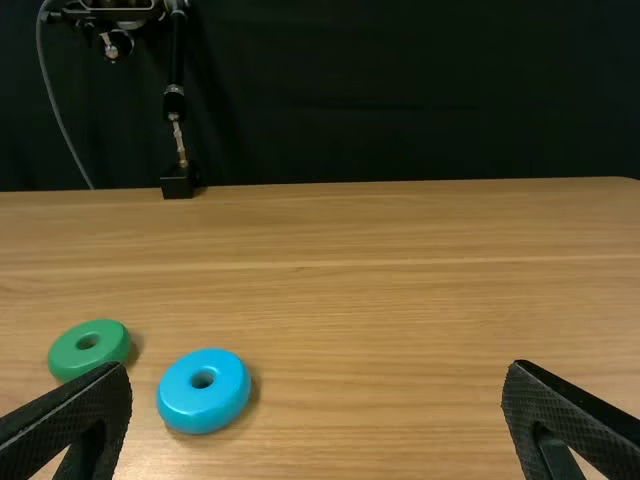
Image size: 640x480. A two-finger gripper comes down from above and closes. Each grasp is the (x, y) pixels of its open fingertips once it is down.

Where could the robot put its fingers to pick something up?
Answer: [[143, 421], [264, 375]]

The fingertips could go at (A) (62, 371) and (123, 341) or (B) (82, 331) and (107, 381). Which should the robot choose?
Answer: B

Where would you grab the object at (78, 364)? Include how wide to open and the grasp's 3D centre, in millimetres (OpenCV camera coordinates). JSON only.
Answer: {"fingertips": [[37, 382], [143, 332]], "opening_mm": 80, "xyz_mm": [-176, 92, 308]}

